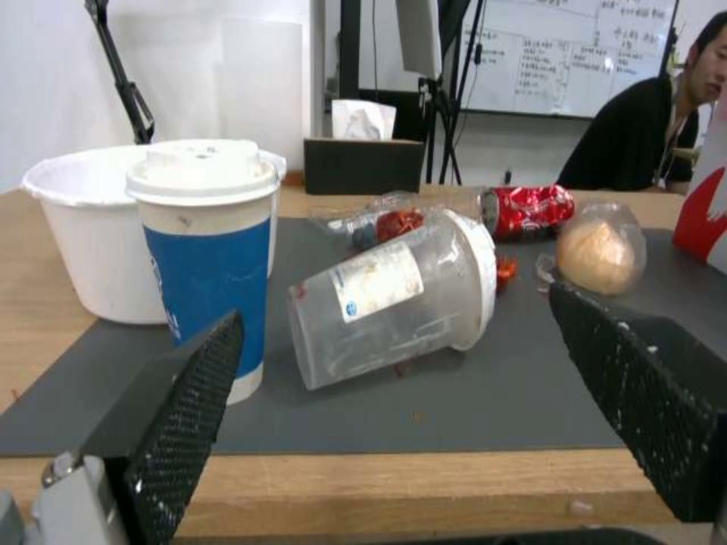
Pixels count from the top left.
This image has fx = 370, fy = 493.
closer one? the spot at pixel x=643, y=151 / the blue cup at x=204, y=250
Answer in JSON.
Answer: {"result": "blue cup at x=204, y=250"}
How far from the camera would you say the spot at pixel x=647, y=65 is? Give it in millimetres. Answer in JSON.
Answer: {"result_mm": 2434}
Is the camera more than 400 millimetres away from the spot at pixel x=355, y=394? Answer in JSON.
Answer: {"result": false}
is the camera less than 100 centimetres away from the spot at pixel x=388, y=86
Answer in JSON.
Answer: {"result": false}
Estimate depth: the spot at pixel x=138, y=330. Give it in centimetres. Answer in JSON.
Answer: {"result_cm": 31.3}
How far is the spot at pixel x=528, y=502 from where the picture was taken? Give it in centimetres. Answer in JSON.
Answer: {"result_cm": 20.5}
